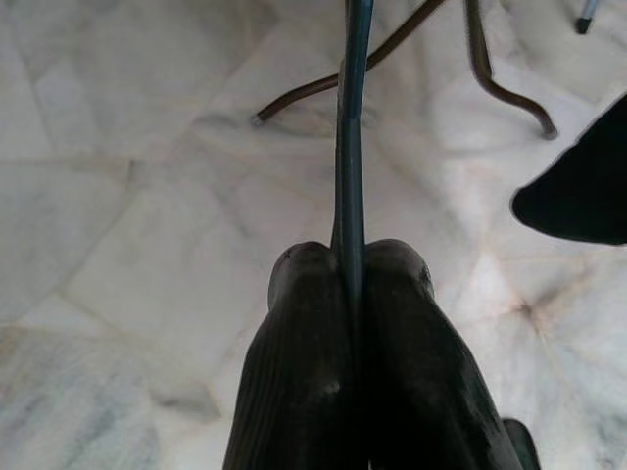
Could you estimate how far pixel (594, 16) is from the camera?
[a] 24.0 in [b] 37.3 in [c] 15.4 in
[b]

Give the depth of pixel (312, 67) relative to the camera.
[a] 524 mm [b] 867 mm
[b]

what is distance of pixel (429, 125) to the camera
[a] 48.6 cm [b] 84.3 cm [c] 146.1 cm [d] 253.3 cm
[b]

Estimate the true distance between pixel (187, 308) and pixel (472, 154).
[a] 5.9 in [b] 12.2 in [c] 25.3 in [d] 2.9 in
[c]

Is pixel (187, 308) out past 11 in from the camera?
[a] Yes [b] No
[a]

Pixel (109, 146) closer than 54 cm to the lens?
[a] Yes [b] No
[b]

